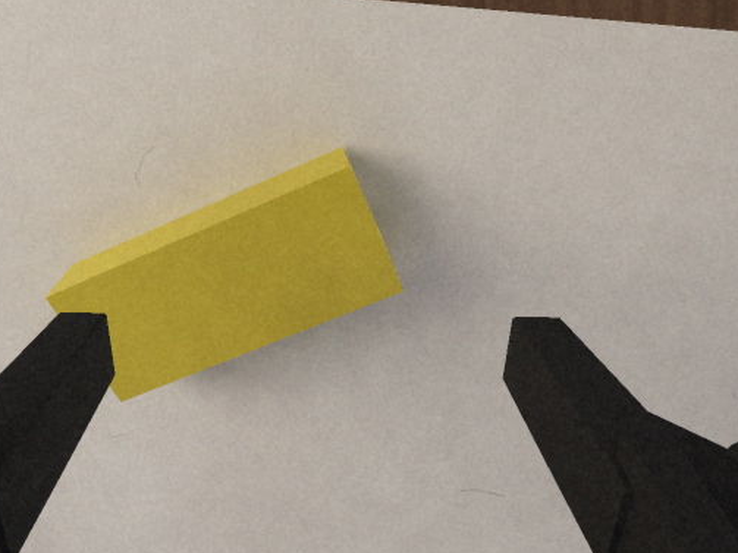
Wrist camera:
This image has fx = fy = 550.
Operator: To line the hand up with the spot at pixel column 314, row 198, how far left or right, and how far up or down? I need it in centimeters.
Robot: 0.1 to the right; 1.5 up
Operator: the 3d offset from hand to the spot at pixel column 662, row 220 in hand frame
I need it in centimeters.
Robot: 10.5 to the right; 0.1 up; 6.5 forward
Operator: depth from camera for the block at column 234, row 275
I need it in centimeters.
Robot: 14.5
